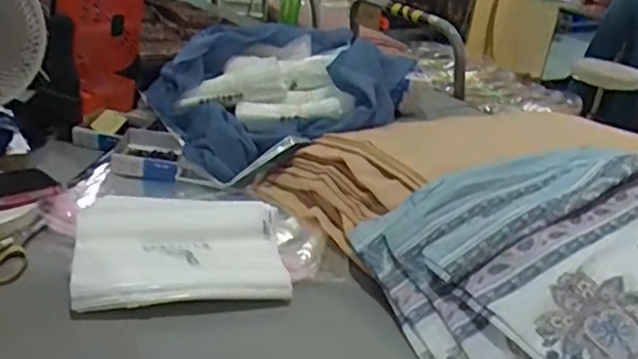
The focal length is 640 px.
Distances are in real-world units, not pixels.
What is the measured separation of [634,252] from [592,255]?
0.043m

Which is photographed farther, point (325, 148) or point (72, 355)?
point (325, 148)

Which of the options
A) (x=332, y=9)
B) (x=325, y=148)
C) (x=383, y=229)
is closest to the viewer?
(x=383, y=229)

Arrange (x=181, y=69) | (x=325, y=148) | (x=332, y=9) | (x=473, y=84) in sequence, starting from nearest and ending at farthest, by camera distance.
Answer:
(x=325, y=148) < (x=181, y=69) < (x=473, y=84) < (x=332, y=9)

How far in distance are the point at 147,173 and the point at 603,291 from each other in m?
0.602

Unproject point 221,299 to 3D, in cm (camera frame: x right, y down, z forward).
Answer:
(-10.6, 13.0, 69.2)

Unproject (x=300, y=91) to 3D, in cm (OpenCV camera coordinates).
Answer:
(-3.3, -16.0, 116.0)

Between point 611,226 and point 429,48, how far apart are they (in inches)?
51.72

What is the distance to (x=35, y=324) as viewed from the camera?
72.0cm

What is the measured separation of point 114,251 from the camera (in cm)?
73.7

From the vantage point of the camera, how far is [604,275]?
25.06 inches

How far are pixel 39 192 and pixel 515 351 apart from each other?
0.600 metres

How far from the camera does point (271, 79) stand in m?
1.108

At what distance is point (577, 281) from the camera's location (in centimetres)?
63.8

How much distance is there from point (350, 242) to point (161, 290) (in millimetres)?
227

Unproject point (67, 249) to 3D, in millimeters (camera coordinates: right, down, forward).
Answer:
(-297, 83, 754)

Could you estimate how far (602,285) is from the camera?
2.059 feet

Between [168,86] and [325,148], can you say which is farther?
[168,86]

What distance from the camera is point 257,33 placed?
1.107 m

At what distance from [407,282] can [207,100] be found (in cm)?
52.3

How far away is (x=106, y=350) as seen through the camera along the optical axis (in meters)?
0.646

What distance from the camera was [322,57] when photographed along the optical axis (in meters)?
1.216

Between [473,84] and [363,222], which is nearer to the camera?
[363,222]
